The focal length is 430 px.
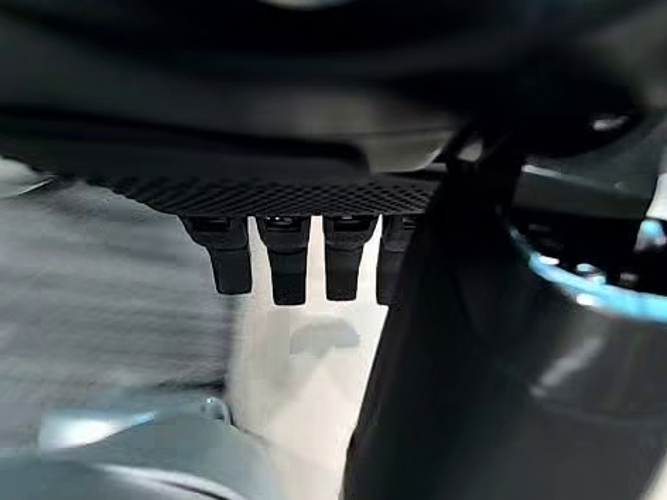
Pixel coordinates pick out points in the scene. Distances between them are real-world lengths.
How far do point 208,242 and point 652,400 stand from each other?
11.3 centimetres

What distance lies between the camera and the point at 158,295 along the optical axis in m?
0.655

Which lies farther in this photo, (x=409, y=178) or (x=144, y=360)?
(x=144, y=360)

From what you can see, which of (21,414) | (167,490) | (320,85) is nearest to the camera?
(320,85)

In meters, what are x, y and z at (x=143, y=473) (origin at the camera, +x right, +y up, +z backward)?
(-0.052, -0.061, -0.115)

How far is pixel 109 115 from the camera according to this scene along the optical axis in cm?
5.4

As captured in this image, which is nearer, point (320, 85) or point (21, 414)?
point (320, 85)

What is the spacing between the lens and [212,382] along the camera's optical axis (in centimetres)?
63.2

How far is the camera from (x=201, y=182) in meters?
0.068

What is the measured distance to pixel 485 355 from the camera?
0.056m

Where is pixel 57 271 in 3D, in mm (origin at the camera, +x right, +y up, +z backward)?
(-411, -33, -636)

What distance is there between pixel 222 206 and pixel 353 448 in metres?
0.054

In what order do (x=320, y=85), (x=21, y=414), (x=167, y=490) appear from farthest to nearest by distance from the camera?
(x=21, y=414) > (x=167, y=490) > (x=320, y=85)

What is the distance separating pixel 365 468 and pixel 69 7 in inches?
3.09

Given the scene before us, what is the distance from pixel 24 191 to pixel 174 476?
2.324 ft

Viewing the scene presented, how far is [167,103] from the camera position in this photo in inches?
2.09

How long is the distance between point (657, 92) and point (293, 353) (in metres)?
0.221

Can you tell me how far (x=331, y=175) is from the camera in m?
0.066

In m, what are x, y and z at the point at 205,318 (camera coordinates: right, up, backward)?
(-0.198, -0.106, -0.659)

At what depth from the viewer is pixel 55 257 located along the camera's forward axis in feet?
2.102

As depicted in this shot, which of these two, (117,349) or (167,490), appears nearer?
(167,490)

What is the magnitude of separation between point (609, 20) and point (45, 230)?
2.496 ft

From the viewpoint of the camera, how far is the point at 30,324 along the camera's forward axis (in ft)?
1.996
